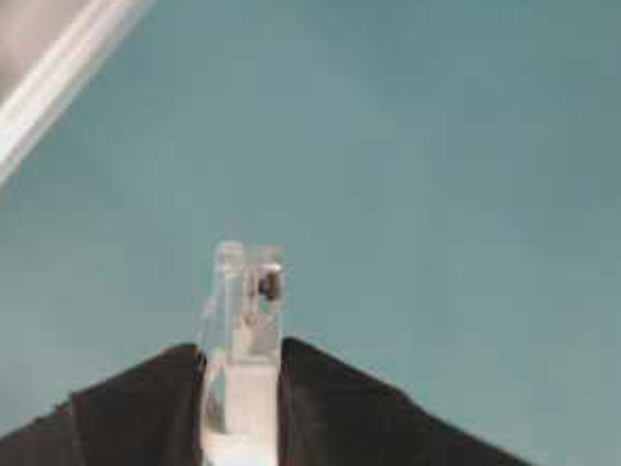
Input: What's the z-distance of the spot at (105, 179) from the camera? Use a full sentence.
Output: The distance between the camera and the spot at (105, 179) comes out to 23.1 centimetres.
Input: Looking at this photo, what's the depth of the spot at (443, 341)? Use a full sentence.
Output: The camera depth at the spot at (443, 341) is 22.6 centimetres.
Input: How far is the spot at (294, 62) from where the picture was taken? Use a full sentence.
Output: From the lens, the spot at (294, 62) is about 22.3 centimetres away.
